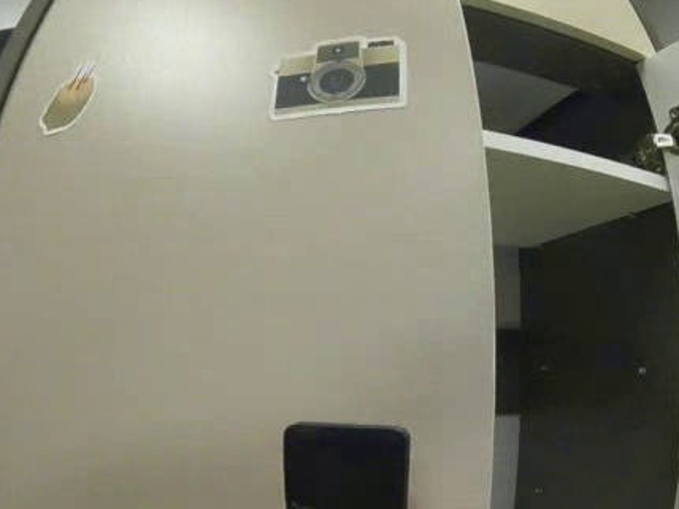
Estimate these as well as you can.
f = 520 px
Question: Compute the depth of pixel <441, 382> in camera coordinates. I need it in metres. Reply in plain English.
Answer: From where the picture was taken, pixel <441, 382> is about 0.166 m away.

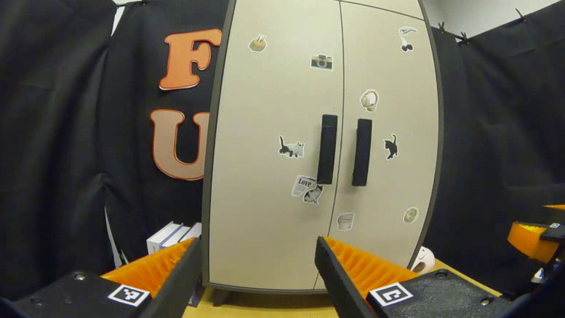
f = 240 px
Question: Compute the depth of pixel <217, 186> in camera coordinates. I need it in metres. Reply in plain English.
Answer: From where the picture was taken, pixel <217, 186> is about 0.470 m away.

